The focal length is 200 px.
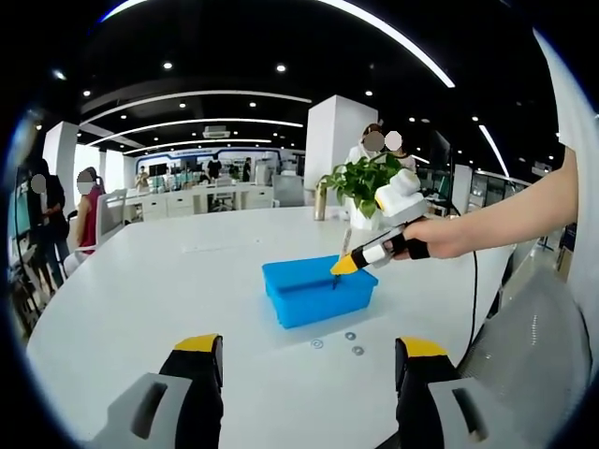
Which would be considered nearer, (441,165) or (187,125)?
(441,165)

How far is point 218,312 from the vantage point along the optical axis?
0.28m

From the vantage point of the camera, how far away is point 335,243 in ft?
2.10

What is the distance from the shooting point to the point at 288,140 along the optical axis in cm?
477.9

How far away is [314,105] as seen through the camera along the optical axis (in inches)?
131.45

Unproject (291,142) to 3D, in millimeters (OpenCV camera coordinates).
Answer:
(-530, -2725, 4815)

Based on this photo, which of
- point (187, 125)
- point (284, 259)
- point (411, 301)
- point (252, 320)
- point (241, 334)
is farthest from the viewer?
point (187, 125)

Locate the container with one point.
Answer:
[314, 293]

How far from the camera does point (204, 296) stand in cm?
32.3

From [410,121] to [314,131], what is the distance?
82.13 inches

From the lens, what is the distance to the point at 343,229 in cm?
80.7

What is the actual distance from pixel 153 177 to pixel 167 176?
0.38m

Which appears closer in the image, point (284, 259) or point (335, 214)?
point (284, 259)

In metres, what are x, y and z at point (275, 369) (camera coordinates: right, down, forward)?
(-0.043, 0.152, 0.200)

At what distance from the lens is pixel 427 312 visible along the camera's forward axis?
306mm

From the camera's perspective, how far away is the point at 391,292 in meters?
0.38

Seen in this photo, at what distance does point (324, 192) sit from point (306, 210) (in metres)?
0.28

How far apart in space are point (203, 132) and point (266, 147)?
190.0 centimetres
